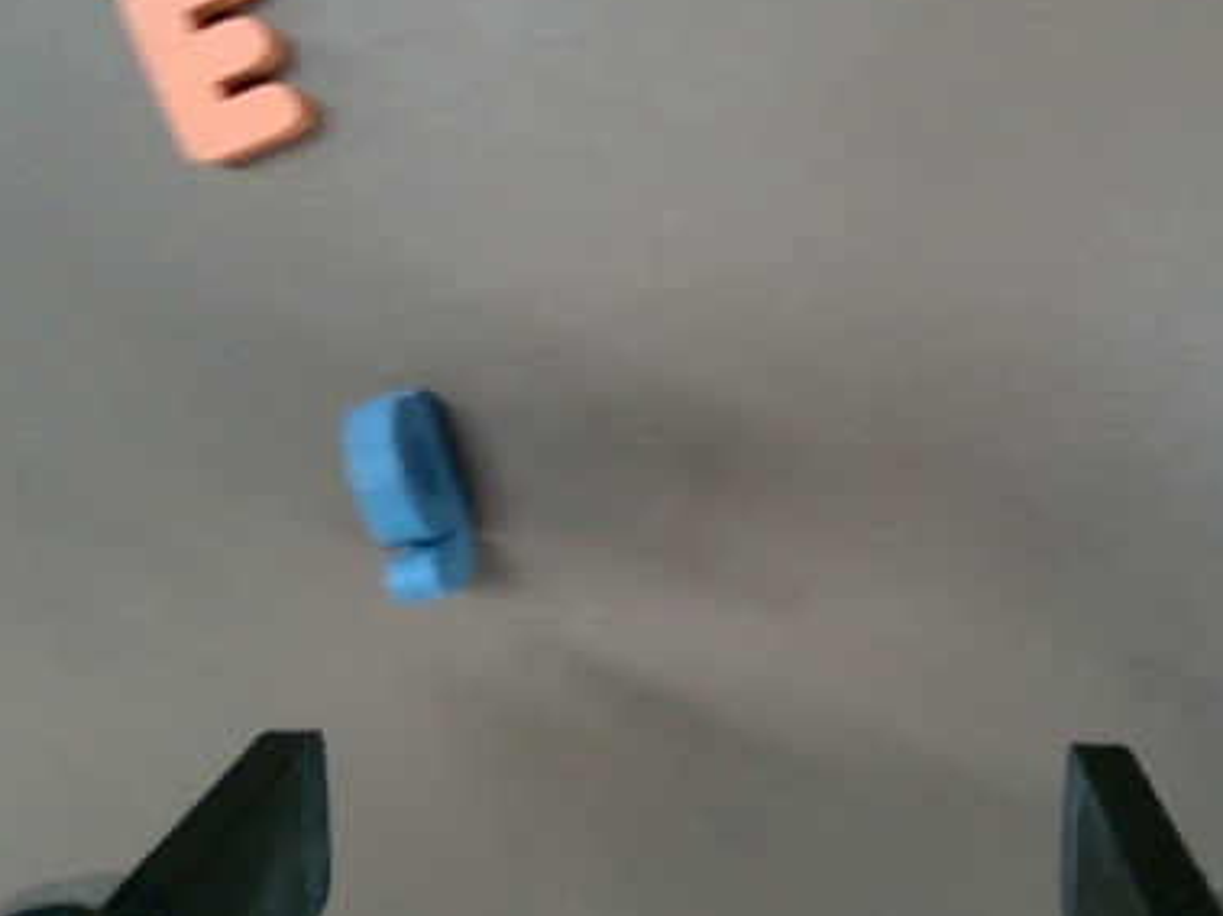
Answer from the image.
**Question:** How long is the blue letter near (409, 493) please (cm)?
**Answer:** It comes to about 3.3 centimeters.

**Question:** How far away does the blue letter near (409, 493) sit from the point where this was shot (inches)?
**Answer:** Roughly 7.9 inches.

